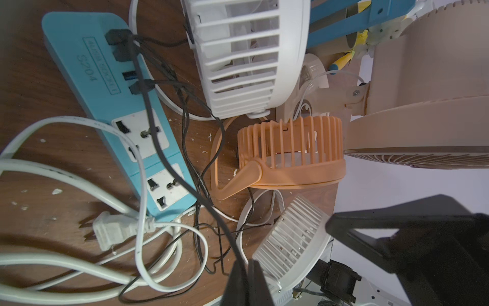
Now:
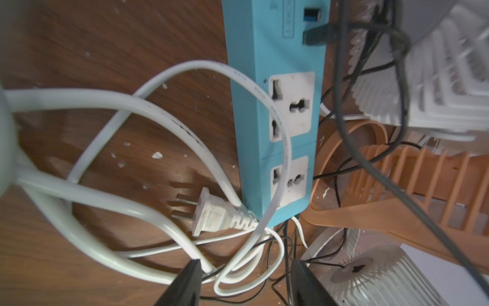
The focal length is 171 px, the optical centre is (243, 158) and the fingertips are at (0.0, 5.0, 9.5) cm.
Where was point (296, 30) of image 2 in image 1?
[121, 87]
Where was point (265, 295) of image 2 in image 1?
[210, 274]
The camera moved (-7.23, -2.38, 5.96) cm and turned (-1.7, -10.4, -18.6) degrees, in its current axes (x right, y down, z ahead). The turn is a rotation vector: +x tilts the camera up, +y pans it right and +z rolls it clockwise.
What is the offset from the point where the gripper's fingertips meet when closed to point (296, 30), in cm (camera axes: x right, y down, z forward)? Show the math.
Same point in image 1: (121, 87)
Lens distortion: small
With the camera's turn undone = (121, 87) rotated by (1.7, 10.4, 18.6) degrees = (187, 60)
Disparity in x = 187 − 296 = -109 px
Pixels from centre = 187 − 243 = -56 px
Depth = (focal length × move right − pixels from centre × move ahead) / disparity = (171 × (-7.23) − (-56) × 5.96) / (-109) = (-1236.33 − (-333.76)) / (-109) = -902.57 / (-109) = 8.3 cm
Right of the camera ≈ 2.5 cm
Down from the camera ≈ -5.8 cm
Offset = (right, down, depth) − fingertips = (2.5, -5.8, 8.3) − (0.0, 5.0, 9.5) = (2.5, -10.8, -1.2) cm
Between the fingers? no
